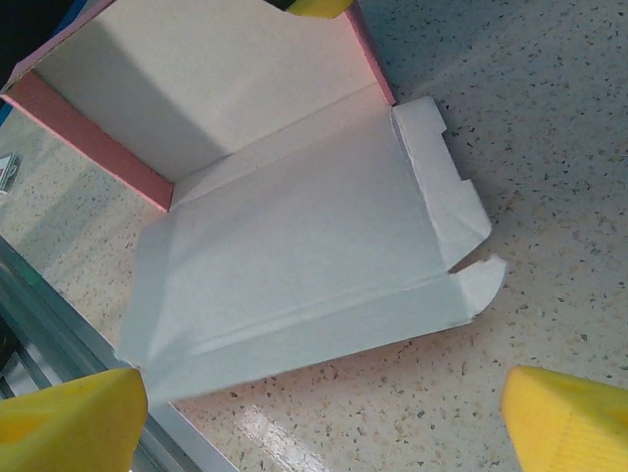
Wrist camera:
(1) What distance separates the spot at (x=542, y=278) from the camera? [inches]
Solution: 7.2
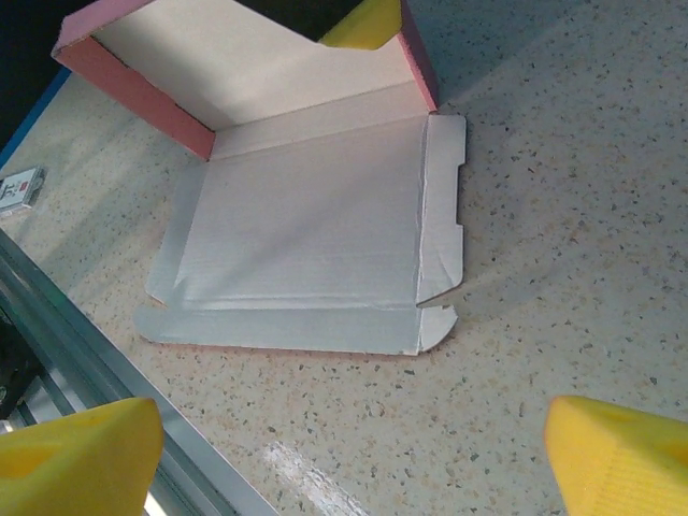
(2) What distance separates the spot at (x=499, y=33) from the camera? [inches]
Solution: 10.7
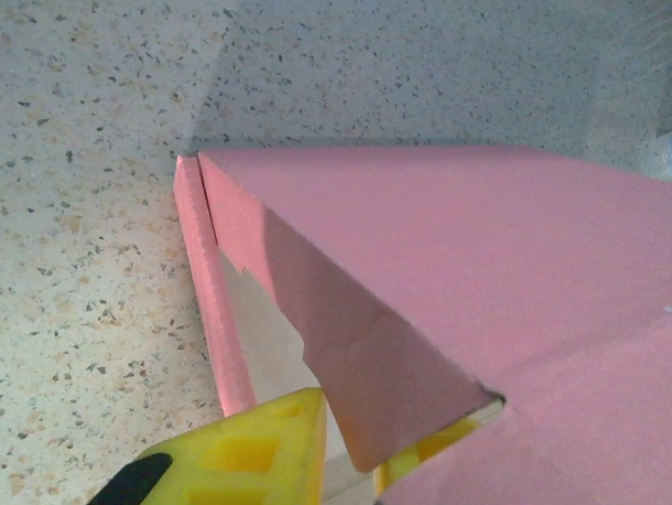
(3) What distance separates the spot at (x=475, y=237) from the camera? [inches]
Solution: 4.0
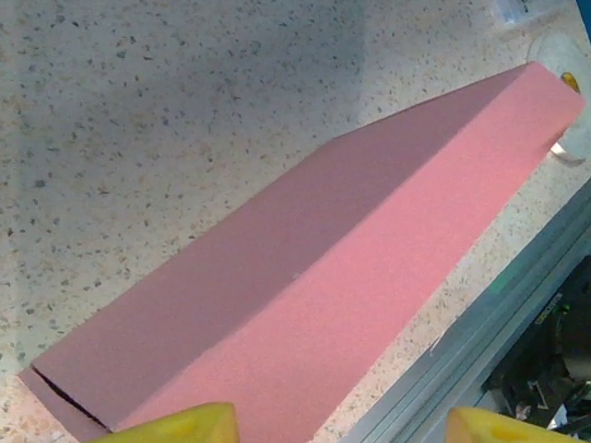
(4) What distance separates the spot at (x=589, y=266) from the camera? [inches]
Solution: 17.2
